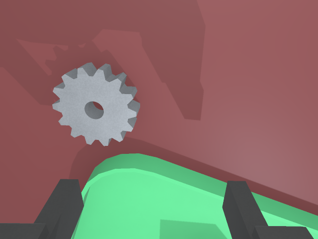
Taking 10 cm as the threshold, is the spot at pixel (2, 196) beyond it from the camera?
yes
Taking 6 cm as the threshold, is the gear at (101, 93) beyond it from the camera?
yes
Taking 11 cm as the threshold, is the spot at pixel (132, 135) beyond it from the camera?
yes
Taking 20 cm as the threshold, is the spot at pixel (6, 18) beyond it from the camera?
no
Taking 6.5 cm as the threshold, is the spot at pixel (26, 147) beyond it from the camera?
yes
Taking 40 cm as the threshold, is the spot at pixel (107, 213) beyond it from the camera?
no
